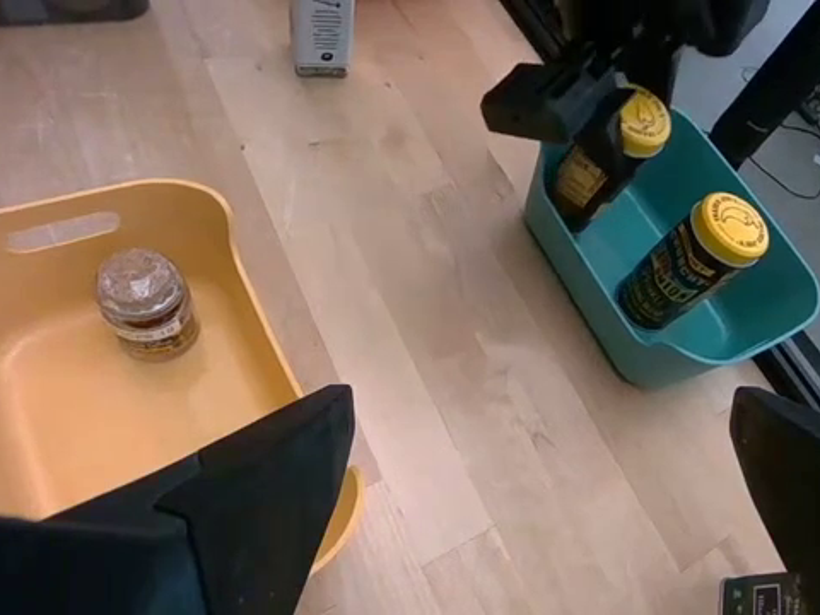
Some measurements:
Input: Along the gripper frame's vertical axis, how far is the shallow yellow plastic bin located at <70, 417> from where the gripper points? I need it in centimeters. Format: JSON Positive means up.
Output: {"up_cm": -9.4}
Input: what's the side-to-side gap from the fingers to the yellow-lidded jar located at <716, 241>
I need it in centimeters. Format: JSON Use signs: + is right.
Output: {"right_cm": 12.4}
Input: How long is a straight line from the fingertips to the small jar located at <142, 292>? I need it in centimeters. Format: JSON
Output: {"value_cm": 23.5}
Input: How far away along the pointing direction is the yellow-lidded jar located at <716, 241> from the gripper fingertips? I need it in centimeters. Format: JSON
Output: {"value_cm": 22.8}
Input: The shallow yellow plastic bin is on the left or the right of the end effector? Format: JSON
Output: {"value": "left"}
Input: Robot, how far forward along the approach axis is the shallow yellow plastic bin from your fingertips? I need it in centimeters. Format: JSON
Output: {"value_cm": 14.7}
